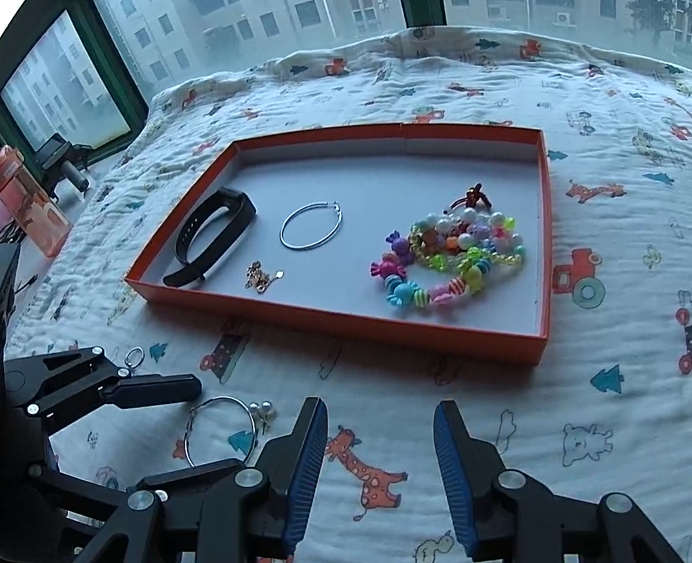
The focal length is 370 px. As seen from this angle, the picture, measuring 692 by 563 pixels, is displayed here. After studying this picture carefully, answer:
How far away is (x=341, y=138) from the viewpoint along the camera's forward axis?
1.045 feet

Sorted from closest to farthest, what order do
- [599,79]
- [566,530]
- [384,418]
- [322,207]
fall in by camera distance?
1. [566,530]
2. [384,418]
3. [322,207]
4. [599,79]

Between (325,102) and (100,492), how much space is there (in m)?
0.445

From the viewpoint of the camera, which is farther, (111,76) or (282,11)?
(111,76)

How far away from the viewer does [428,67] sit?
1.329ft

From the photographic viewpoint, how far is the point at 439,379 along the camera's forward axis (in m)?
0.173

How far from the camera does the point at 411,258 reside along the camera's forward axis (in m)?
0.223

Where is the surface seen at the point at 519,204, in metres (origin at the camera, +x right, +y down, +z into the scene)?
(0.119, -0.056, 0.232)

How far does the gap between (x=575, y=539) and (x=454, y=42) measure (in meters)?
0.519

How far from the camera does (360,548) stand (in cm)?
13.0

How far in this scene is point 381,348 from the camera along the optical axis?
194mm

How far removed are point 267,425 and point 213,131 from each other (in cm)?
42.8

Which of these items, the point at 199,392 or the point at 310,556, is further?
the point at 199,392

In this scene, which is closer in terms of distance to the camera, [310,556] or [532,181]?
[310,556]

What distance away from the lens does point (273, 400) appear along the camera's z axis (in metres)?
0.192

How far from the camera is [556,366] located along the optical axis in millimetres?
158

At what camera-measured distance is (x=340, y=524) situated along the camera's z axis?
14.0 centimetres

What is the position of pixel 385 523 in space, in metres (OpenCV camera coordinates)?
(0.015, 0.106, 0.135)

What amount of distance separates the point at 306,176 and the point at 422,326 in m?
0.210

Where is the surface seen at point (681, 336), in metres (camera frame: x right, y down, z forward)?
(0.186, 0.026, 0.139)

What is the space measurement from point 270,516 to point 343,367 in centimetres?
12.7

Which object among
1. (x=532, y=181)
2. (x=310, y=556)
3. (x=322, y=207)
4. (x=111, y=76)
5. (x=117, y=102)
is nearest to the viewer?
(x=310, y=556)

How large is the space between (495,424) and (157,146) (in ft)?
2.020
